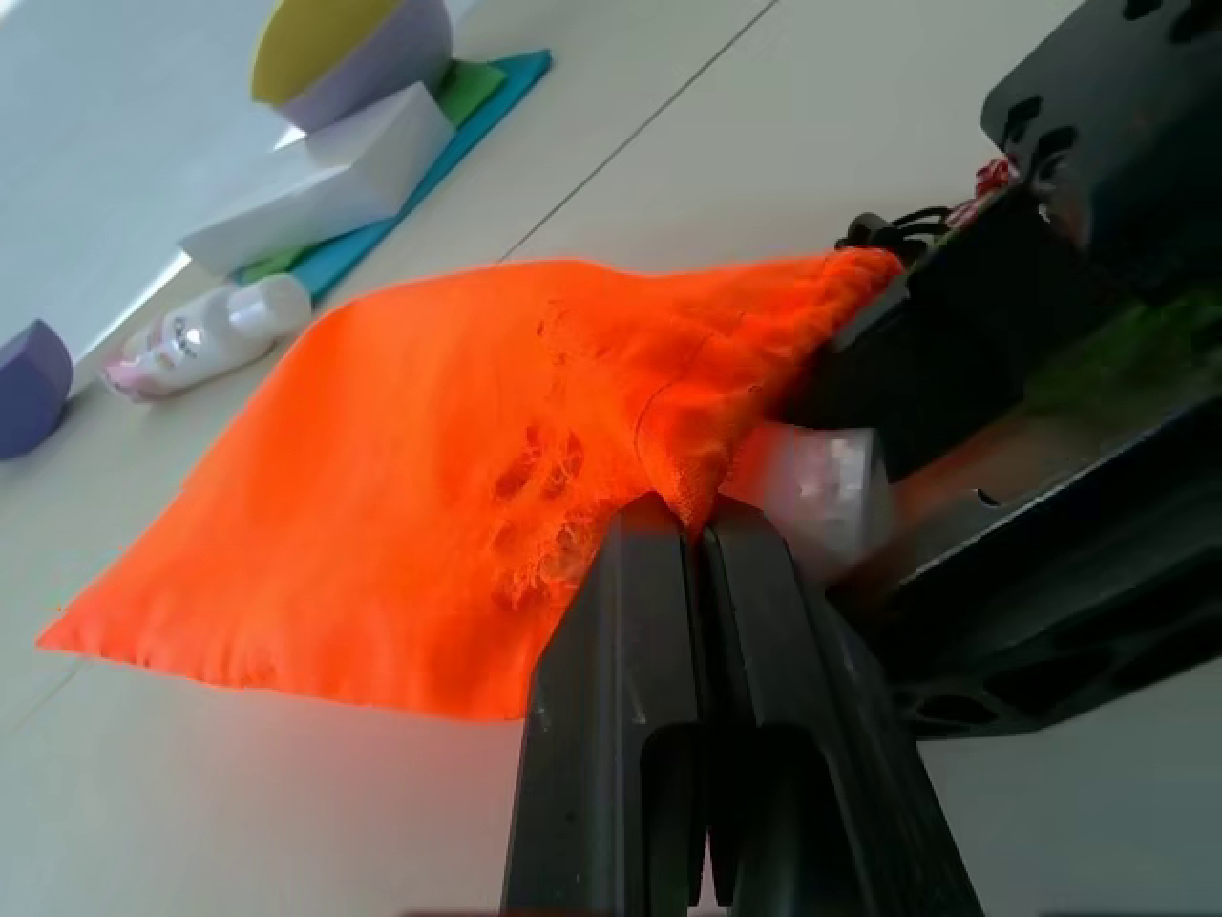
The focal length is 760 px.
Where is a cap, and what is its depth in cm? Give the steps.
Location: (270, 310)
Endpoints: (230, 322), (308, 296)
Size in the image = sqrt((308 - 230)^2 + (322 - 296)^2) = 82 px
Physical size ≈ 4.0 cm
Depth = focal length * physical size / size in the image = 760 * 4.0 / 82 = 37.1 cm
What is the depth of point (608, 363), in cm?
12.9
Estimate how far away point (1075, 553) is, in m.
0.07
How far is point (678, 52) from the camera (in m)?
0.34
